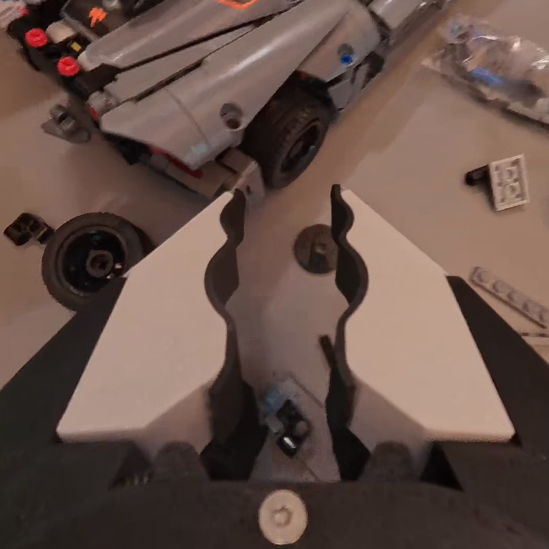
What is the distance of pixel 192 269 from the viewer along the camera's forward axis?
0.313ft

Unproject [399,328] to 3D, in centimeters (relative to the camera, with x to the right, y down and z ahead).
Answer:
(2.5, 1.0, 8.1)

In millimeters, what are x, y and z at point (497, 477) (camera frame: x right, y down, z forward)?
(31, 27, 60)

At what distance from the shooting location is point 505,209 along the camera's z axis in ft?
0.651

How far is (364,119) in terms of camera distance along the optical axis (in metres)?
0.206

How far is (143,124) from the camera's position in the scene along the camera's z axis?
0.120 meters

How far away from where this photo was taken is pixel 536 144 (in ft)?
0.662

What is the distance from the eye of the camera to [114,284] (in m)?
0.092

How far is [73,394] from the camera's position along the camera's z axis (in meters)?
0.071

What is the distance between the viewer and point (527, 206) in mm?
198

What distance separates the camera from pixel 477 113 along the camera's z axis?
205mm

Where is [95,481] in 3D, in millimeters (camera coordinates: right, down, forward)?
(-24, 27, 60)

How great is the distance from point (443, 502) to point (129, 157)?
0.503 ft
